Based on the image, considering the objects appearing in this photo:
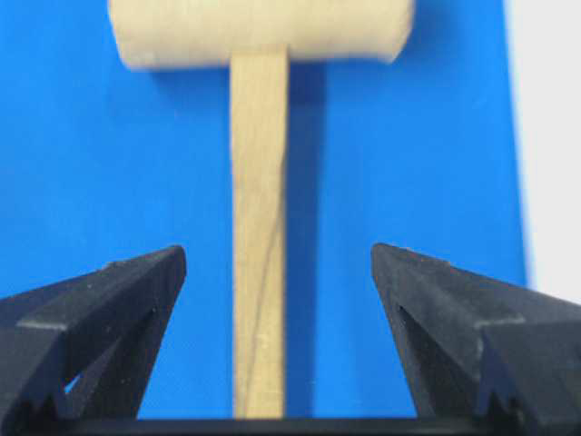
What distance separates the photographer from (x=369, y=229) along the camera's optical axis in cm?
23.8

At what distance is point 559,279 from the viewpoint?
223mm

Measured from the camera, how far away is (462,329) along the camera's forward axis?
0.294ft

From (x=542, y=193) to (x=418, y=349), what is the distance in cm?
13.5

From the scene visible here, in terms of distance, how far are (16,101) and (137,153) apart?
6.4cm

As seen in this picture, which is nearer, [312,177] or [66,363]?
[66,363]

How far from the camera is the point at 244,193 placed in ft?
0.75

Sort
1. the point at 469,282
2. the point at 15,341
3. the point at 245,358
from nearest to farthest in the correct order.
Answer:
the point at 15,341 < the point at 469,282 < the point at 245,358

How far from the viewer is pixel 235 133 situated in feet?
0.76

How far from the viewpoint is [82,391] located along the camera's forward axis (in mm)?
109

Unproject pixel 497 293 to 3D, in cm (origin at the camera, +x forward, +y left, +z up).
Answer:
(9.9, -3.5, -1.1)

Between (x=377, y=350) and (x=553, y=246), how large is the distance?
78mm

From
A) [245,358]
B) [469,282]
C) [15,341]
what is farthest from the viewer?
[245,358]

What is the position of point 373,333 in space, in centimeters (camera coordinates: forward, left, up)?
(22.9, -3.4, -4.1)

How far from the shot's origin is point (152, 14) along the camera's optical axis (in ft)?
0.72

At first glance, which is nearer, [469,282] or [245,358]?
[469,282]

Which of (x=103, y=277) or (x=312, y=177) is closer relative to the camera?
(x=103, y=277)

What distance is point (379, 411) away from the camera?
0.22 m

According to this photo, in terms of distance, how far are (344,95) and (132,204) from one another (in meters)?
0.10

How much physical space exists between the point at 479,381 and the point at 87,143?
8.45 inches

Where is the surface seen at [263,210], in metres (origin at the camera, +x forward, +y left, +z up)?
(0.226, 0.009, 0.006)

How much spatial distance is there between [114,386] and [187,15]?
0.15 metres

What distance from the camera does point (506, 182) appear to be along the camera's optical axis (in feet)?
0.77
